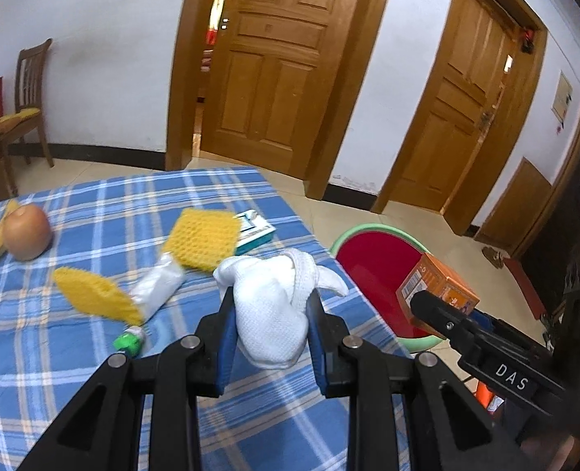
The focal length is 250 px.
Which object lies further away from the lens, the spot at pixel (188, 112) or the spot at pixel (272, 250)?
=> The spot at pixel (188, 112).
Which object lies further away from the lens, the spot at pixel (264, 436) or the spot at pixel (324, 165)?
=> The spot at pixel (324, 165).
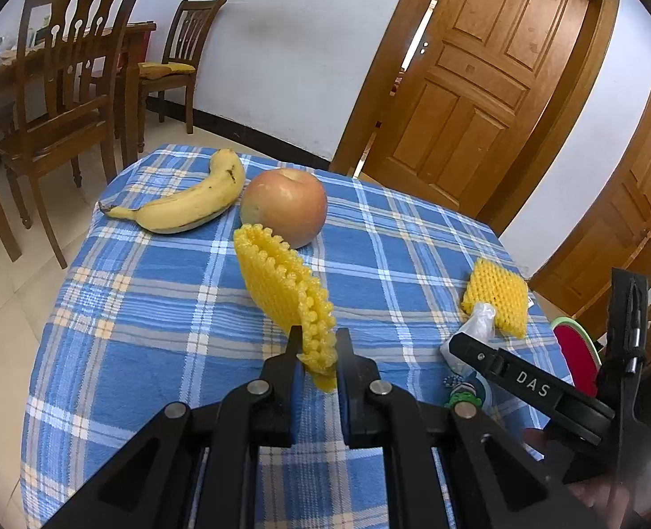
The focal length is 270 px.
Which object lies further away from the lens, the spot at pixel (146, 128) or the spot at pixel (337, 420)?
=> The spot at pixel (146, 128).
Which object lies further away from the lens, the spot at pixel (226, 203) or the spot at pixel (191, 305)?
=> The spot at pixel (226, 203).
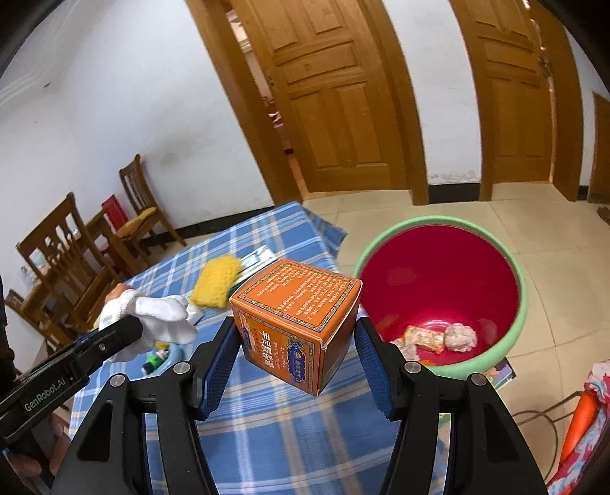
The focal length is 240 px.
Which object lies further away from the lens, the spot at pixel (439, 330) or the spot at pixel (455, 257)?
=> The spot at pixel (439, 330).
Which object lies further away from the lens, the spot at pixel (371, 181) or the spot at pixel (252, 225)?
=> The spot at pixel (371, 181).
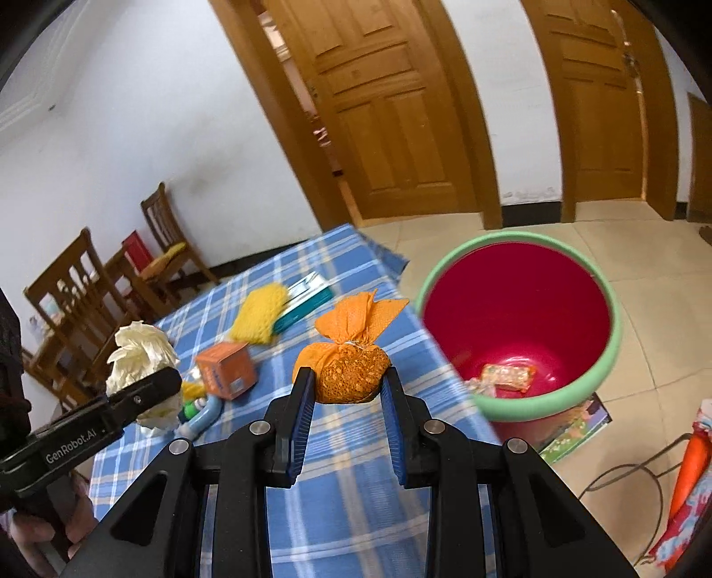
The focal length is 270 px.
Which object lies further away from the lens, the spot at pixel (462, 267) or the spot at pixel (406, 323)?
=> The spot at pixel (462, 267).
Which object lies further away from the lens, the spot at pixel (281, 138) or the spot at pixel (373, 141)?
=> The spot at pixel (373, 141).
